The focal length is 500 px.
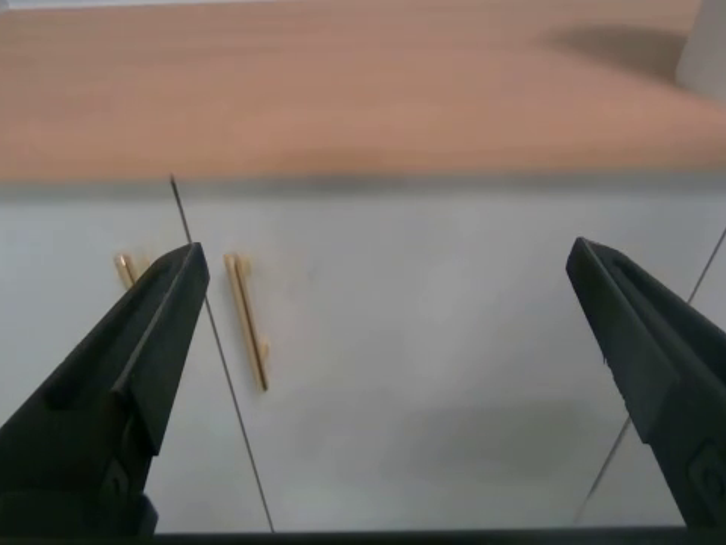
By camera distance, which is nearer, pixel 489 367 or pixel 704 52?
pixel 704 52

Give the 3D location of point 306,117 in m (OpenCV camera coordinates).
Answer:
(-0.041, -0.110, 0.347)

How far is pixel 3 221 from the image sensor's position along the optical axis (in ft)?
1.106

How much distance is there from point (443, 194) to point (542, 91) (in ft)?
0.445

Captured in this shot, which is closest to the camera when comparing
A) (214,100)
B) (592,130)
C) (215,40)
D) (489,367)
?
(592,130)

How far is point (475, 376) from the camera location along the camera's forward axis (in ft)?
1.506

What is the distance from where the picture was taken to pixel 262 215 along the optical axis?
33.7 centimetres

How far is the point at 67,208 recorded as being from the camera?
33.0 centimetres

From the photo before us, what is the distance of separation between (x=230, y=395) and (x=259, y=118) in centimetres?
26.9

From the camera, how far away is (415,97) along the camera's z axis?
378 millimetres

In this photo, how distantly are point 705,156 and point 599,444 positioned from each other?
0.359 m

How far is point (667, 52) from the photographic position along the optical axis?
0.472 meters

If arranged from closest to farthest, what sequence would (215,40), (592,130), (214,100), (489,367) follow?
(592,130) → (214,100) → (489,367) → (215,40)

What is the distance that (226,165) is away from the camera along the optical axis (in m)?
0.302

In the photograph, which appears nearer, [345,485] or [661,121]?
[661,121]

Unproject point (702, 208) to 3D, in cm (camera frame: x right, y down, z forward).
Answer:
(23.7, -4.5, 34.2)

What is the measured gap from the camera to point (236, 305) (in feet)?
1.227

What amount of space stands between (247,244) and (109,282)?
0.394 feet

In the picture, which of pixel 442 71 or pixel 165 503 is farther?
pixel 165 503

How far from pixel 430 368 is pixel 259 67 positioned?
1.062 feet

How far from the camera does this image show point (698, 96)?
1.202ft

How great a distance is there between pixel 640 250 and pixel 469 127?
0.534ft

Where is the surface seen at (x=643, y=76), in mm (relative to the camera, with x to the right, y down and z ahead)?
(234, -164, 409)
